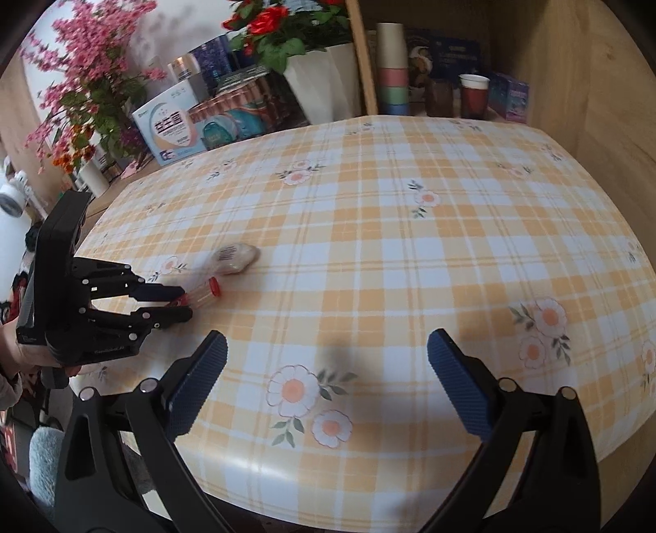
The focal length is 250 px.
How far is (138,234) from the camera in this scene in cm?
35.6

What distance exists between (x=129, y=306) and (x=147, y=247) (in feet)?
0.374

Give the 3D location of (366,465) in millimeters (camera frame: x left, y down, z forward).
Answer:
(-24, 126, 119)

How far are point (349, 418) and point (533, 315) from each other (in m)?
0.163

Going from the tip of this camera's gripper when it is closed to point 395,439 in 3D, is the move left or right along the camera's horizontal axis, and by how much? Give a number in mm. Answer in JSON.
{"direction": "right", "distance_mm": 41}

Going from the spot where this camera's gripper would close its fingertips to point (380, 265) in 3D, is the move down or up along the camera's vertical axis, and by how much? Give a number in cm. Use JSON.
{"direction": "up", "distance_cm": 3.4}

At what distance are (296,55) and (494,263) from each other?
0.482 m

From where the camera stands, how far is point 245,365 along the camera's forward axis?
0.588ft

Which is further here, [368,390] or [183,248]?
[183,248]

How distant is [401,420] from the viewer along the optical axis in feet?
0.439

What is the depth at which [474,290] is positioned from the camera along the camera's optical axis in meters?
0.181

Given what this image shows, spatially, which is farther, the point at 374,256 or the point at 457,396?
the point at 374,256

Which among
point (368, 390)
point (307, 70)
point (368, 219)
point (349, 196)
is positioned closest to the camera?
point (368, 390)

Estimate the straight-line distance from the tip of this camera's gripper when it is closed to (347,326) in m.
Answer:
0.059

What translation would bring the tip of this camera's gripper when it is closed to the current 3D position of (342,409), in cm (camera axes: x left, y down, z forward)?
(-0.8, 6.0, 1.8)

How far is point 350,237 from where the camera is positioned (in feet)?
0.800

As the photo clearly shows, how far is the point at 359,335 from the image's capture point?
0.179m

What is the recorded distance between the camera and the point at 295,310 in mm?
203

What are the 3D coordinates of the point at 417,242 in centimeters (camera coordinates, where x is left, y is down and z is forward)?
(-8.2, -1.9, 22.3)

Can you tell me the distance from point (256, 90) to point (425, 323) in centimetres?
56.4

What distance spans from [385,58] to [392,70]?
0.030m

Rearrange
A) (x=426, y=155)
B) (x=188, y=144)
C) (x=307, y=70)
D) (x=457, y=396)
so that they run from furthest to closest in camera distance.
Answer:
(x=188, y=144), (x=307, y=70), (x=426, y=155), (x=457, y=396)

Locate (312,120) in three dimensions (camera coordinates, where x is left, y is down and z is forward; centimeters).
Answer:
(3.8, -32.7, 51.3)

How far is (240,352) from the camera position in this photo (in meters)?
0.187

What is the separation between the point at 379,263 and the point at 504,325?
0.119 m

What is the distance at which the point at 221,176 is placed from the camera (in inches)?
16.01

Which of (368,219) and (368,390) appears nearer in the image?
(368,390)
